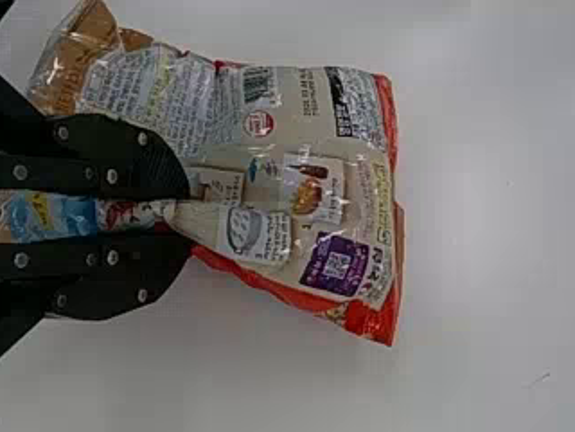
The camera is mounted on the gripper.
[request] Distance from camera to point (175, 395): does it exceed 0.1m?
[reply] yes
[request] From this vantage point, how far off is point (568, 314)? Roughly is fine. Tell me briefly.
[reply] The camera is 0.26m from point (568, 314).
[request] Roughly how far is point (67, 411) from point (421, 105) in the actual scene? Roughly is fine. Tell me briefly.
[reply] approx 0.32m
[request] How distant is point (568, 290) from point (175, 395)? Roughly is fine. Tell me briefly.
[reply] 0.28m or so.
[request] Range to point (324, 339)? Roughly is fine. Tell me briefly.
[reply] Maybe 0.22m.
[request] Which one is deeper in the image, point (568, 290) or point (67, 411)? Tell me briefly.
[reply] Point (568, 290) is farther.
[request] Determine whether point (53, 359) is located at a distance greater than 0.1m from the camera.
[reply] yes
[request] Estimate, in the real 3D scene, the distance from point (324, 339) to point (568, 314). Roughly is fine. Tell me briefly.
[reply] Approximately 0.19m.
